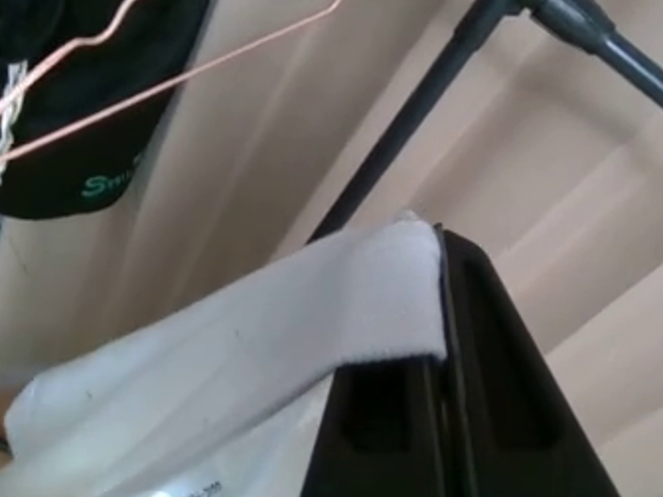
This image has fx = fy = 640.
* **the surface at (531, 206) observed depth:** 0.749 m
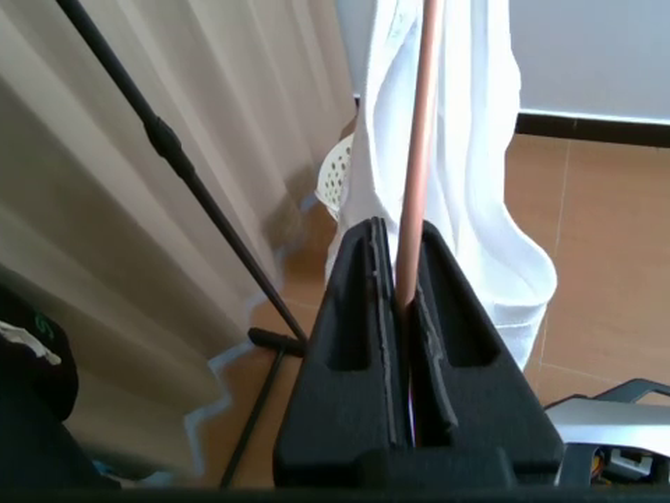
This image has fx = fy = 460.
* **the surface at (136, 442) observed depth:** 0.964 m
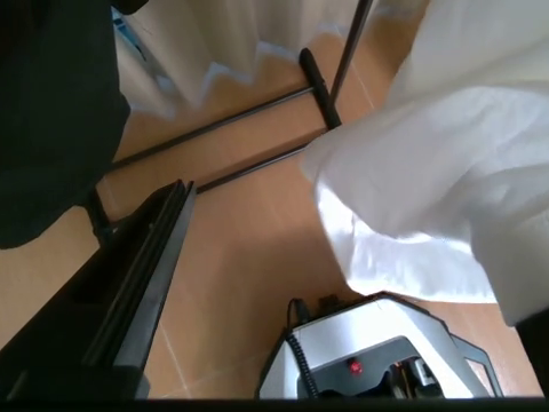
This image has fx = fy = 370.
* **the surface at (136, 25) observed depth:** 0.731 m
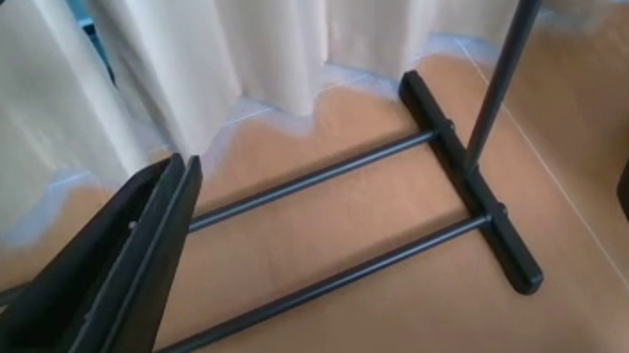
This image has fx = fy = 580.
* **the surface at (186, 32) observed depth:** 0.744 m
